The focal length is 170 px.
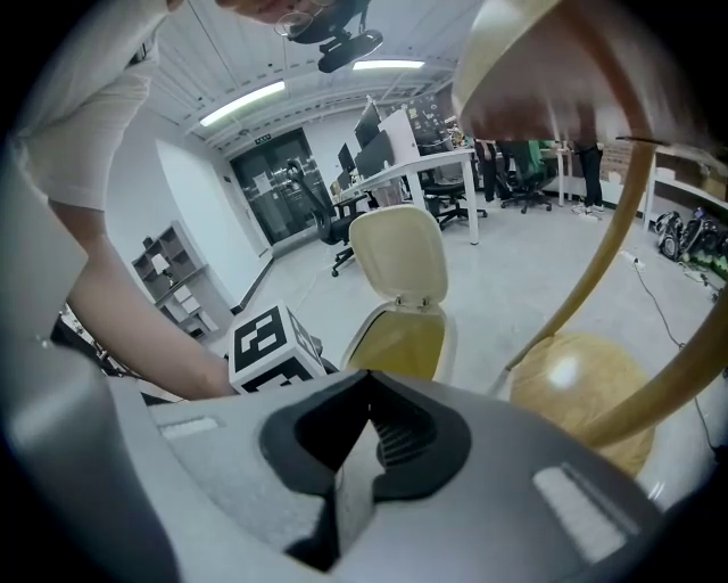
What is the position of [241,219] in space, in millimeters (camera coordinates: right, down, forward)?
(-2506, -1325, 2828)

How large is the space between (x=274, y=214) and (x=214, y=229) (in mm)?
2129

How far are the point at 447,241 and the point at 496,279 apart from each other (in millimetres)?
742

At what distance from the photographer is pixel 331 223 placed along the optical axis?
1.424m

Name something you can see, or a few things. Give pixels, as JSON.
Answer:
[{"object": "bin", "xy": [398, 337]}]

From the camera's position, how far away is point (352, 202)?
4.320 ft

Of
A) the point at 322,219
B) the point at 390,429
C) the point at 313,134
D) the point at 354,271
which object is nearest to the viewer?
the point at 390,429

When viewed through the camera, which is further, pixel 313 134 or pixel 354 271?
pixel 313 134

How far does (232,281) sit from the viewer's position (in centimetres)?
187.7

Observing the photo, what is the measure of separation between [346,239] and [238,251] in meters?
1.930

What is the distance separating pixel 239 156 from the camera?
113.09 inches

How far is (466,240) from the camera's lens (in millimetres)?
1444

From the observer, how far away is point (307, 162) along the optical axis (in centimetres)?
343.7

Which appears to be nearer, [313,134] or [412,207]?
[412,207]

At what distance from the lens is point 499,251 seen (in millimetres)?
1136

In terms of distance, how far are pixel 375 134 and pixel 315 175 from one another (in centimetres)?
317.8

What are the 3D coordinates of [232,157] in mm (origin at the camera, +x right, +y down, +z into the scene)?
(-3129, -2963, 2784)

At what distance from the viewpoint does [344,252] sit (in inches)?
76.57
